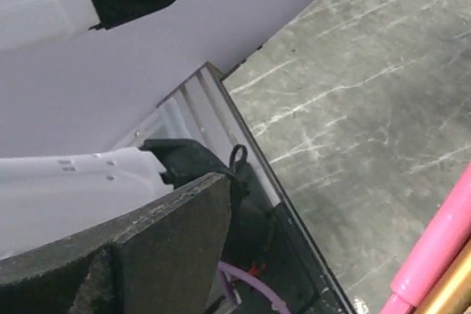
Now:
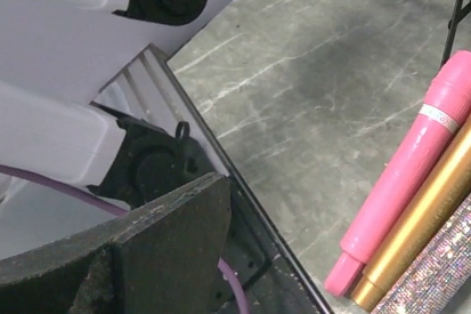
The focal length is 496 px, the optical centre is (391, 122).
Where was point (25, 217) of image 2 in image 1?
hidden
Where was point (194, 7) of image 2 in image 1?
moved
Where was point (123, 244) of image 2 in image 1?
on the gripper
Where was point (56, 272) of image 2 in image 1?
on the gripper
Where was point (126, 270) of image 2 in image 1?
on the gripper
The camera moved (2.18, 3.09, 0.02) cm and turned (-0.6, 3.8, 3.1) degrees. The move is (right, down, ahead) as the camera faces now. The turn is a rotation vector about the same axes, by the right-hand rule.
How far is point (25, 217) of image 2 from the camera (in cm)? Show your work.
In image 1: hidden, so can't triangulate
Depth ≈ 61.5 cm
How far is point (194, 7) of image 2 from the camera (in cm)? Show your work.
In image 1: it moved, so can't triangulate
Depth ≈ 39.5 cm
